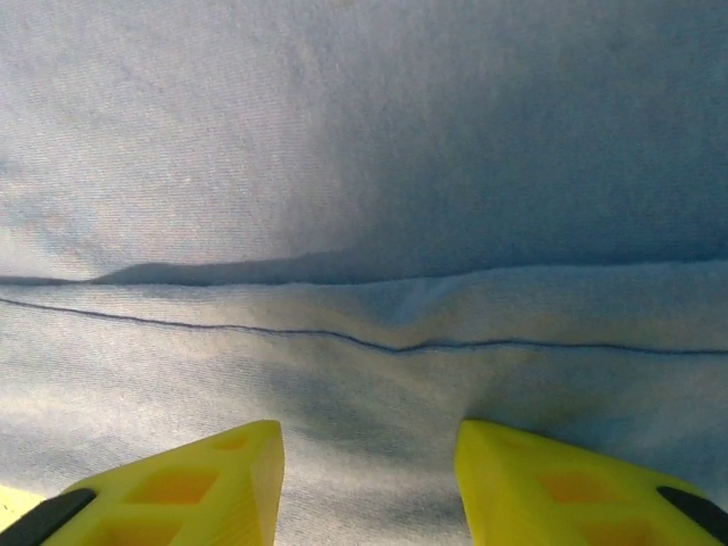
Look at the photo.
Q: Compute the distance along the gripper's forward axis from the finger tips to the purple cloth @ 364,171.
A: 1.6 centimeters
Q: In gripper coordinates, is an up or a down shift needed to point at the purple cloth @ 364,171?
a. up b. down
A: a.
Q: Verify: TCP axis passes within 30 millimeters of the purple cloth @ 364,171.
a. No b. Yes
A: a.
